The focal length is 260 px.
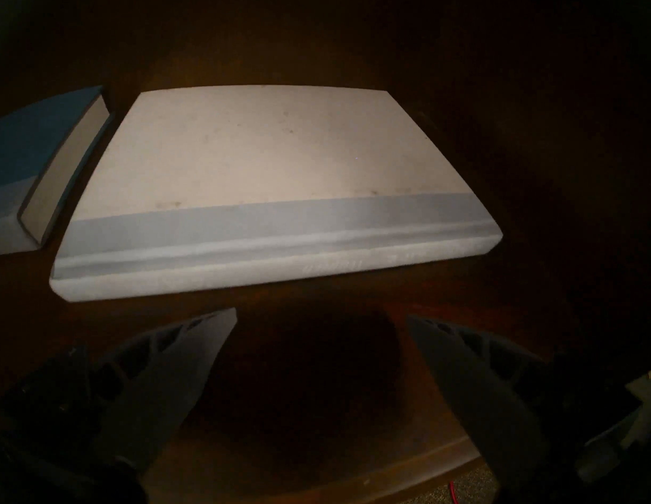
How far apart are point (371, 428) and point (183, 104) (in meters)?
0.246

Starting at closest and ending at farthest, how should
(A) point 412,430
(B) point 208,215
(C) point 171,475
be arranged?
(C) point 171,475 < (A) point 412,430 < (B) point 208,215

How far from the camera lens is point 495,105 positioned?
18.5 centimetres

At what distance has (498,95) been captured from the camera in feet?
0.591

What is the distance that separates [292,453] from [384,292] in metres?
0.084

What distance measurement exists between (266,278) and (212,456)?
2.96 inches

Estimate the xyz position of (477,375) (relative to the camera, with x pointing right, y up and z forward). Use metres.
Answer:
(0.044, -0.036, 0.069)

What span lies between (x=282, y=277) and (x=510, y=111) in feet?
0.680

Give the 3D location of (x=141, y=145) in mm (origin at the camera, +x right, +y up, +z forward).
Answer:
(-118, 68, 148)

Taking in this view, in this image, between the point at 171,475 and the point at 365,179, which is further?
the point at 365,179

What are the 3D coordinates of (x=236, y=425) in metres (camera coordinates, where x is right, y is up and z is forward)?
(-0.034, -0.067, 0.092)

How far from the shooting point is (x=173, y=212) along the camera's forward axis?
12.1 cm

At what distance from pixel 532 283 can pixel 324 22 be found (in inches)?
10.13

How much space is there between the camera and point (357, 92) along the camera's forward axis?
9.33 inches

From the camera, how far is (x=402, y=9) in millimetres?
191

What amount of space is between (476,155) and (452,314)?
0.518 ft

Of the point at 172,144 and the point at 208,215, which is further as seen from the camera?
the point at 172,144

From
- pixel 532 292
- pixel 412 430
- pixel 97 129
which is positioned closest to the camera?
pixel 412 430

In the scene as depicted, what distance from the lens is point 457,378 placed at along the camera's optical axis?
7.8cm

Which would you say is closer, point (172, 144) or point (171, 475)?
point (171, 475)

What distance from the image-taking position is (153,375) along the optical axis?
0.063 meters

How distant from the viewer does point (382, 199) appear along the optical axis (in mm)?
146

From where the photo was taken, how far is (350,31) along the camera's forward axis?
0.201 meters
